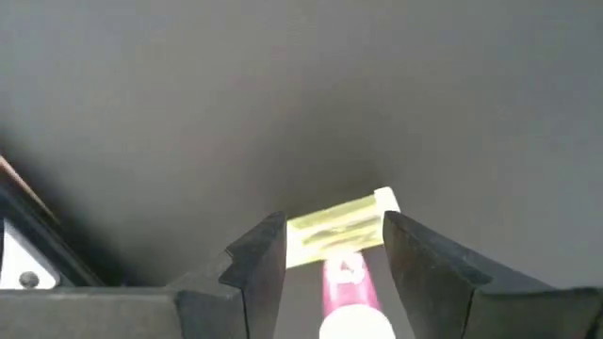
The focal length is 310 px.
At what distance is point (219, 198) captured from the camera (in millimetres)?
164

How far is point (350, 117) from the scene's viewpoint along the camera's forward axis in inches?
6.01

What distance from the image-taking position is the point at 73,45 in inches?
5.84

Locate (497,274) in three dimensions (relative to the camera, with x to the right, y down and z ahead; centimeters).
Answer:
(3.9, 2.1, 6.1)

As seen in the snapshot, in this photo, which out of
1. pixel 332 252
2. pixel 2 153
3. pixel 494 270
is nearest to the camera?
pixel 494 270

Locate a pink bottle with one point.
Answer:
(344, 282)

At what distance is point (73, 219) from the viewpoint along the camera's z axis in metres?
0.168

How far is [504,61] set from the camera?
0.475ft

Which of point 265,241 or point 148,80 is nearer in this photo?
point 265,241

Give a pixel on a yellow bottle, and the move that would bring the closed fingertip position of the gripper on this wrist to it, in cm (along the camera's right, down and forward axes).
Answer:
(341,224), offset (0.7, 0.5, 3.2)

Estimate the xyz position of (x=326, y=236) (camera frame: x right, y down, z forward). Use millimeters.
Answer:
(10, 30, 141)

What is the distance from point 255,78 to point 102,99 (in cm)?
8.0

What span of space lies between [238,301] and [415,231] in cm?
5.2

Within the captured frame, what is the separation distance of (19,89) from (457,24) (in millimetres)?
219

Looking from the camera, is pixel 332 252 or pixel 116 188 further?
pixel 116 188

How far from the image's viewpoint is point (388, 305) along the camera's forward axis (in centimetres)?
17.5

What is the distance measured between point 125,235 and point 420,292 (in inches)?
6.31

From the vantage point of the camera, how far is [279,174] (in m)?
0.160

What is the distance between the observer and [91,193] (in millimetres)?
165
